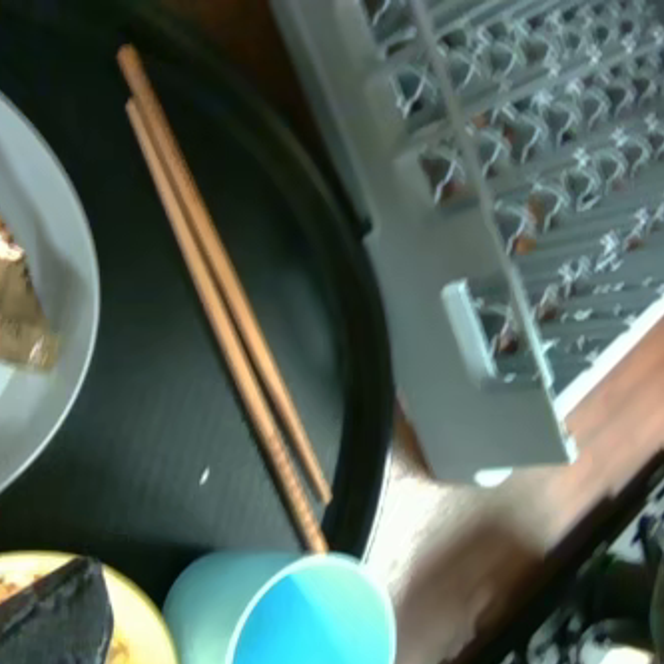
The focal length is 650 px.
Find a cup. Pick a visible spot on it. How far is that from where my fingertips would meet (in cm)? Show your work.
Where the fingertips would meet: pixel (379, 590), depth ≈ 9.5 cm
Cup: pixel (280, 617), depth ≈ 29.1 cm
Forward = object depth - fingertip depth = 29.1 - 9.5 = 19.6 cm
Right of the fingertips ≈ -4.7 cm
Down from the fingertips ≈ 8.2 cm
Total distance = sqrt(forward^2 + right^2 + down^2) = sqrt(19.6^2 + (-4.7)^2 + 8.2^2) = 21.8 cm
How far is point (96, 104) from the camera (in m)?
0.29
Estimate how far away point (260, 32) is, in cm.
35.1
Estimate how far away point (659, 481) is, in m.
0.58
